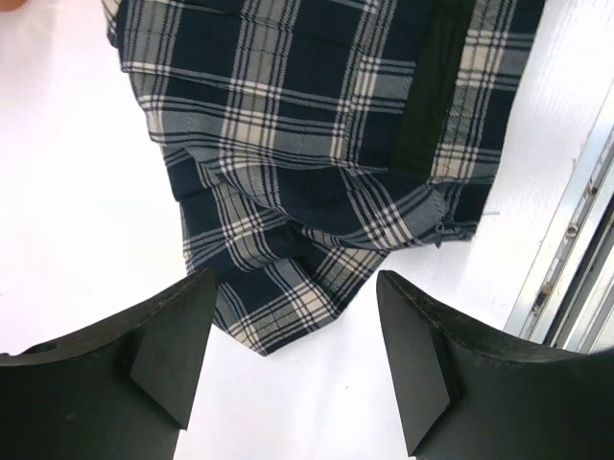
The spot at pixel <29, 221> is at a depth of 439 millimetres.
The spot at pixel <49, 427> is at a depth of 57 millimetres.
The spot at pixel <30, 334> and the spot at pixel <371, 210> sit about 484 millimetres from each other.
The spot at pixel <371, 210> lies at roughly 242 millimetres from the camera.
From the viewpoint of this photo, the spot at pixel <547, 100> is 271 millimetres away.
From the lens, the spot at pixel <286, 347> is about 365 millimetres away.
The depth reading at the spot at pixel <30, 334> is 470 millimetres.
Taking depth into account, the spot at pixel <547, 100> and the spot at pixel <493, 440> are 285 millimetres apart.
